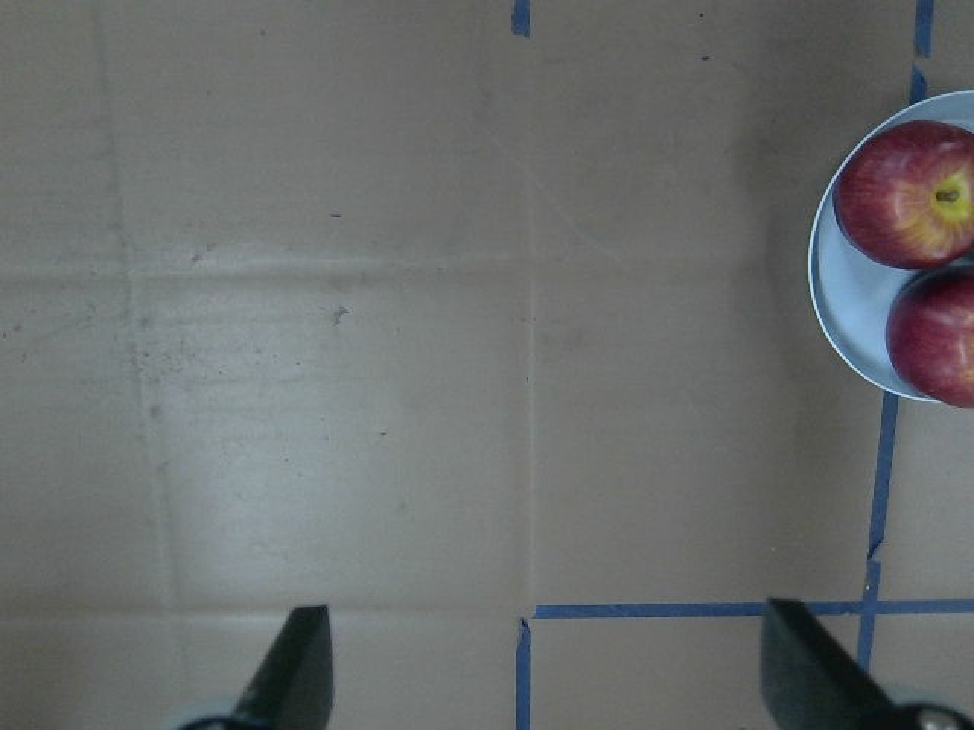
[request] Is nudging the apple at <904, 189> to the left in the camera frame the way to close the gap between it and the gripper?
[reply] Yes
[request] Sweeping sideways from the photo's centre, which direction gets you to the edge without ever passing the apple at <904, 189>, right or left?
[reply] Left
